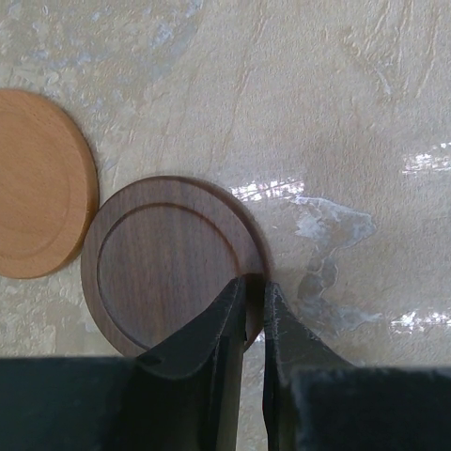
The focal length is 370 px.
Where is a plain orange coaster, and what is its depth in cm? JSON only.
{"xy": [21, 183], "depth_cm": 17.2}
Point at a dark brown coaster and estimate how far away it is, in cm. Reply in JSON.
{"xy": [170, 263], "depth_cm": 15.9}
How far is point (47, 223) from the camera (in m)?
0.171
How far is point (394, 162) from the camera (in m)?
0.138
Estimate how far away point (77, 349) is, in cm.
18.4
